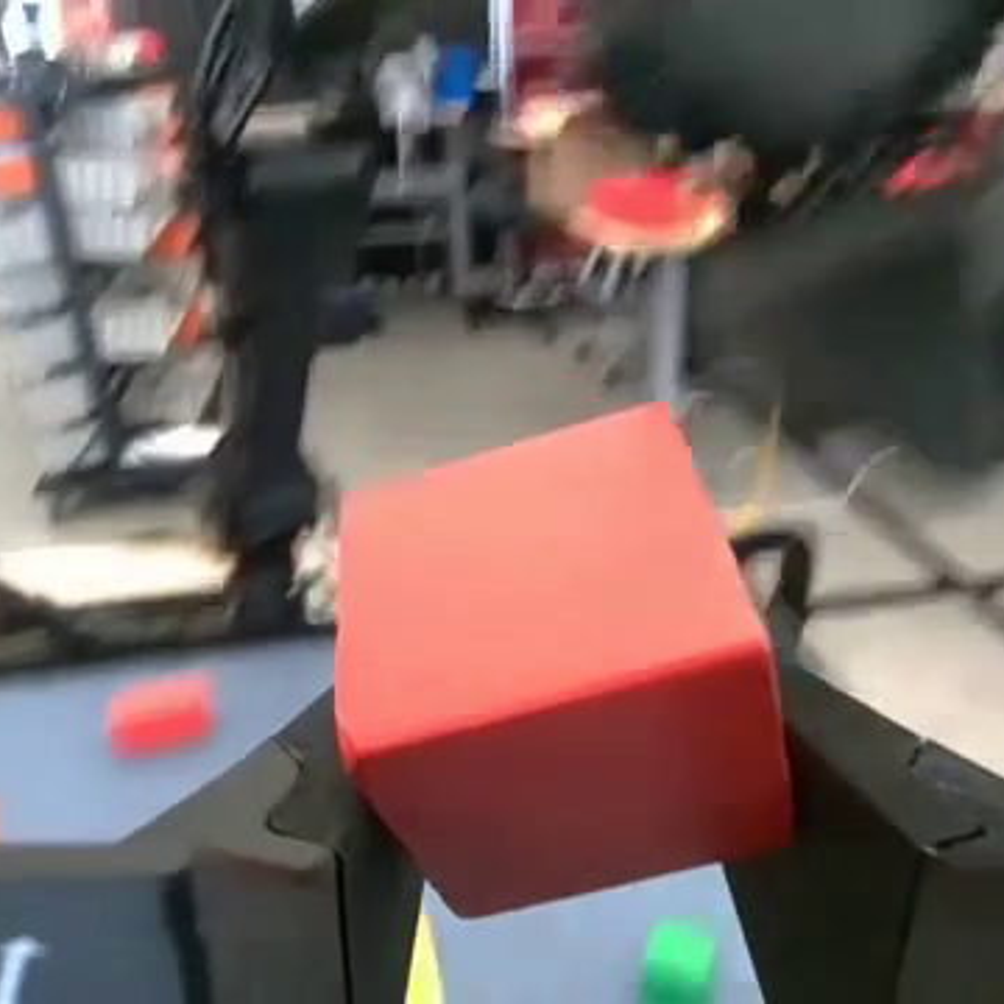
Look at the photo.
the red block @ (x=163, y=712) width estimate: 4.6 cm
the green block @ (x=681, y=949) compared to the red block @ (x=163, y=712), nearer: the green block
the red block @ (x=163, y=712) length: 6.6 cm
